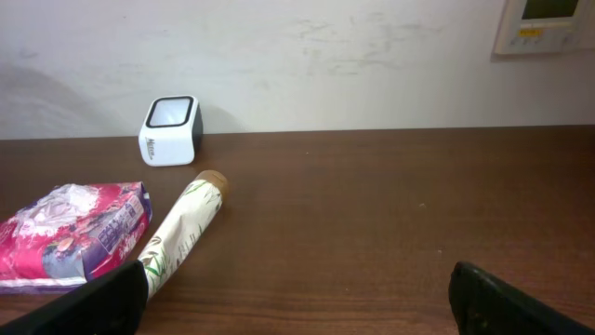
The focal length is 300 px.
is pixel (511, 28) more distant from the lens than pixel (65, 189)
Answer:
yep
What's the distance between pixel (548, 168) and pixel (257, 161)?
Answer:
From pixel (548, 168) to pixel (257, 161) it is 46.0 cm.
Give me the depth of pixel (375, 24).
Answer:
By my estimate, pixel (375, 24) is 52.9 cm from the camera.
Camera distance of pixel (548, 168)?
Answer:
The image puts pixel (548, 168) at a depth of 46.2 cm.
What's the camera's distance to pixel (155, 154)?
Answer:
Seen from the camera, pixel (155, 154) lies at a depth of 51.0 cm.
